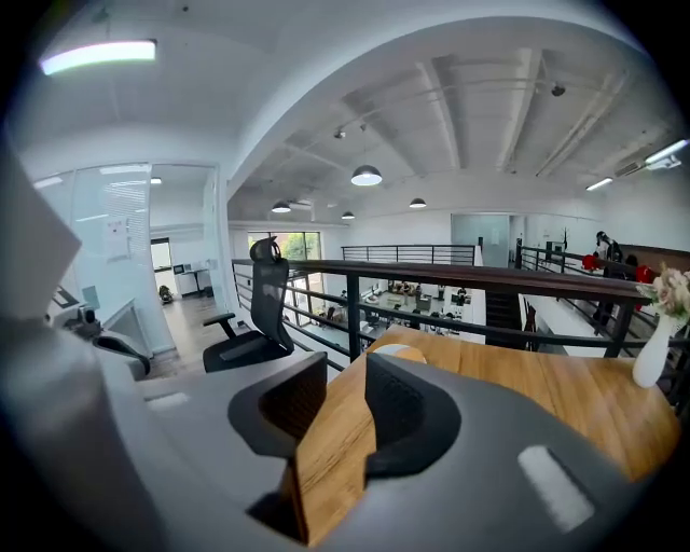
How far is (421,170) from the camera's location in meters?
4.566

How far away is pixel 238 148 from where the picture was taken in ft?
5.194

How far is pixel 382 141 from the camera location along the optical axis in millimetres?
3076

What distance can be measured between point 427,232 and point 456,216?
3.869ft

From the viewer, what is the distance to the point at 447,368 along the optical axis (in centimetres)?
35.1

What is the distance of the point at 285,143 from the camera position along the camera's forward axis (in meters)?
2.890

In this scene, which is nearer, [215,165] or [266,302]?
[266,302]

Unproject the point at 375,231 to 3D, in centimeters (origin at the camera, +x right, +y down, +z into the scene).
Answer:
(116.1, -190.3, 658.6)

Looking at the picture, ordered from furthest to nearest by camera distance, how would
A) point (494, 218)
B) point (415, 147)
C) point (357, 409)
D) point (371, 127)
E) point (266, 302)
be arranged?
point (494, 218), point (415, 147), point (371, 127), point (266, 302), point (357, 409)

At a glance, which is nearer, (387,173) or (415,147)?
(415,147)

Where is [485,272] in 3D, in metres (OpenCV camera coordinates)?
(0.464, -0.016, 0.453)

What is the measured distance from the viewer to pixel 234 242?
4.669 metres

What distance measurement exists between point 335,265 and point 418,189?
5.900 metres

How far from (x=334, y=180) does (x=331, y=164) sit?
1.291 metres

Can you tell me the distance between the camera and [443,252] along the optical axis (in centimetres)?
528.7

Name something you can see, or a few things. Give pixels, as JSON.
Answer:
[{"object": "plate", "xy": [395, 347]}]

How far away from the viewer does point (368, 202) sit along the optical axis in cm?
639.6

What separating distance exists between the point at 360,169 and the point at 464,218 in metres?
4.509
